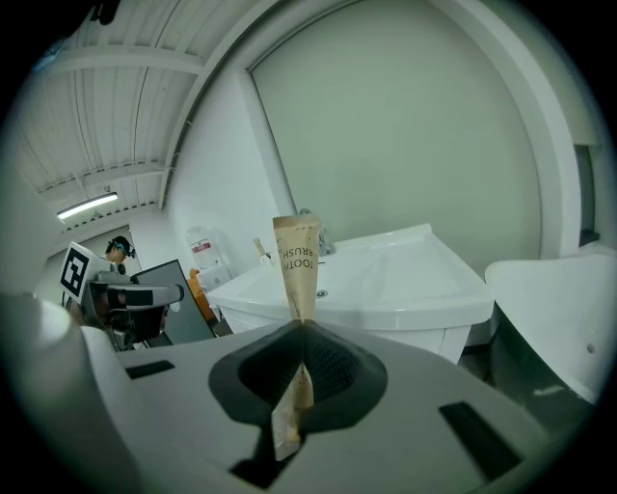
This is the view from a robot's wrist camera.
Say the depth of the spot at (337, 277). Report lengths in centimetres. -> Roughly 68.4 cm
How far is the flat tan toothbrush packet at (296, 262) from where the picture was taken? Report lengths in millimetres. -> Roughly 125 mm
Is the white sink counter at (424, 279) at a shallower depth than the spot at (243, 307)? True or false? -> True
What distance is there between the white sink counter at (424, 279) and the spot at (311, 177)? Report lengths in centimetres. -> Roughly 81.6 cm
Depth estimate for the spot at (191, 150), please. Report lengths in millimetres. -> Roughly 1300 mm
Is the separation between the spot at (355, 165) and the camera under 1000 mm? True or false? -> True
